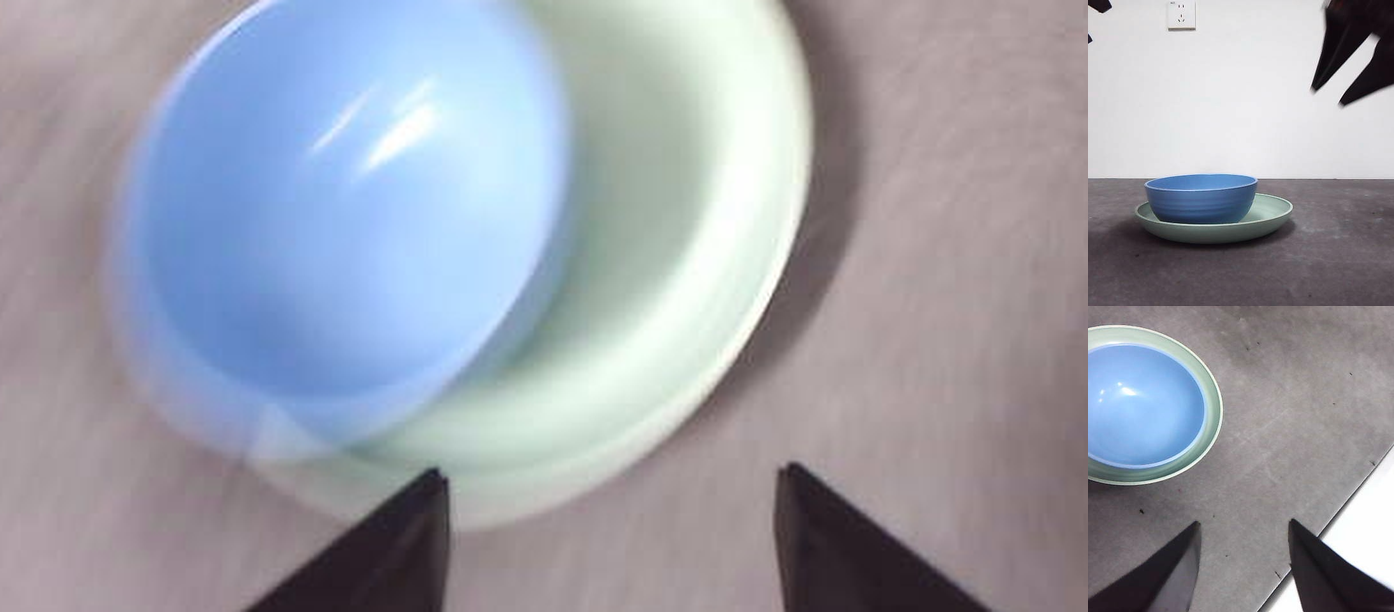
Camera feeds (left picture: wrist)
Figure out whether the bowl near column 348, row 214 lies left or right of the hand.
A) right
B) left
B
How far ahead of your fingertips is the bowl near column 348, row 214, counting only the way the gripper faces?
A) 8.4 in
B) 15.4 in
A
